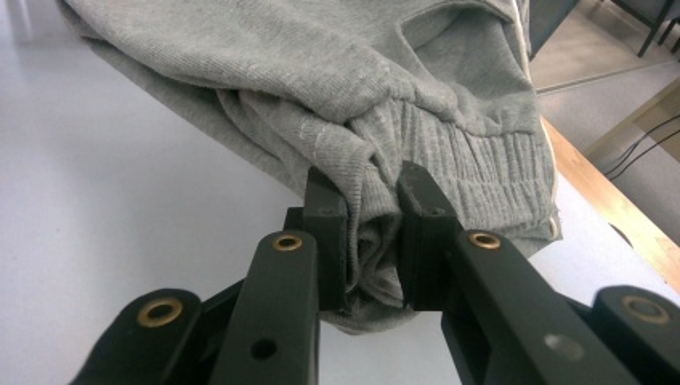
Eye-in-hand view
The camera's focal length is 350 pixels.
| farther from lens, the point at (461, 101) or the point at (600, 279) | the point at (600, 279) |
| the point at (246, 103)/the point at (520, 56) closer to camera | the point at (246, 103) |
| the point at (157, 109) camera distance | 280 mm |
